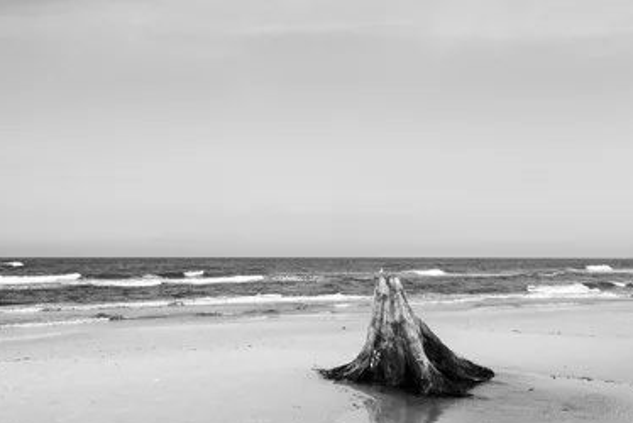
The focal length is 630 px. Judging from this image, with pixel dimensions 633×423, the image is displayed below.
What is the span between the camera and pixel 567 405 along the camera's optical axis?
10.4m

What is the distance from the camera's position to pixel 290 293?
3995 cm

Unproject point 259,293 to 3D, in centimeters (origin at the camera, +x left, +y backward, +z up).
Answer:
(366, -4033, -522)

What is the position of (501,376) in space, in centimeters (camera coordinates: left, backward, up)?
(-346, -1263, -311)

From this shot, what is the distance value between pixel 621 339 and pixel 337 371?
10728 millimetres

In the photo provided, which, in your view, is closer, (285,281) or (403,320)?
(403,320)

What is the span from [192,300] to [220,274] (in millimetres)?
31354

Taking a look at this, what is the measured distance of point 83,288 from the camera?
42476 millimetres

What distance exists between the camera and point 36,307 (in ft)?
94.3

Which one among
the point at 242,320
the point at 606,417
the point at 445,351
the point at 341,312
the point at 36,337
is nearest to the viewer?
the point at 606,417

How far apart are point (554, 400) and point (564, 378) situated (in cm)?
219

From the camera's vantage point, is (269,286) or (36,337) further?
(269,286)

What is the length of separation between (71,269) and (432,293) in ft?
156

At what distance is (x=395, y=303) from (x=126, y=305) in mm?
22028

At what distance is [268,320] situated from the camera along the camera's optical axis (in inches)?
919

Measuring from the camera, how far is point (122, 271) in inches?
2762

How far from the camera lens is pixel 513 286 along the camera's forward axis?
4993cm

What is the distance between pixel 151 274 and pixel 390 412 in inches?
2189

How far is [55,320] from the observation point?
22988 millimetres

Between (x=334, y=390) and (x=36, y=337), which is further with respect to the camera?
(x=36, y=337)

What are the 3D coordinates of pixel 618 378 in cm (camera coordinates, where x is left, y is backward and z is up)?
(-571, -1301, -316)

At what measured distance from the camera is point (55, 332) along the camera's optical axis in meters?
19.1

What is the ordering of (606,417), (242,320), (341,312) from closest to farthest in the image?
(606,417), (242,320), (341,312)
